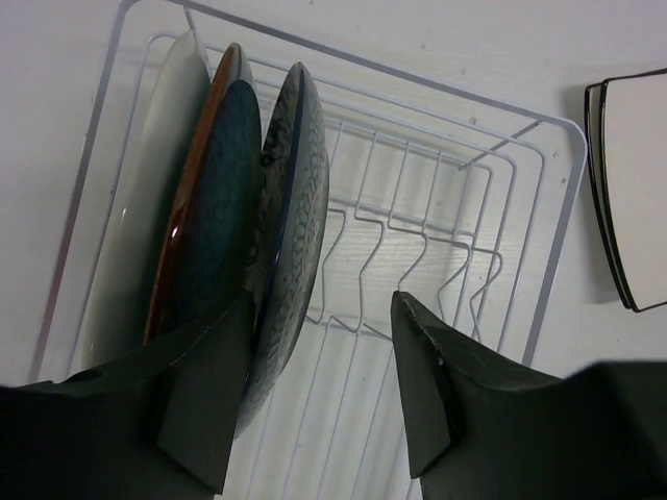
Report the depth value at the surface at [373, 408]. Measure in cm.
Roughly 37.8 centimeters
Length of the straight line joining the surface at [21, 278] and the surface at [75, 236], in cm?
Roughly 5.6 centimeters
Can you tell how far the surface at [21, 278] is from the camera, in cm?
Roughly 33.4 centimeters
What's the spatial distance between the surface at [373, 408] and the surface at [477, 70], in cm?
Roughly 32.8 centimeters
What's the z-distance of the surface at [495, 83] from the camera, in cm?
Roughly 37.6 centimeters
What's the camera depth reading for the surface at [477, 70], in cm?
Roughly 37.3 centimeters
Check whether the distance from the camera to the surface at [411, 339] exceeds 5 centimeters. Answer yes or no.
Yes
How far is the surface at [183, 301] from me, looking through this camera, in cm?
Roughly 13.4 centimeters
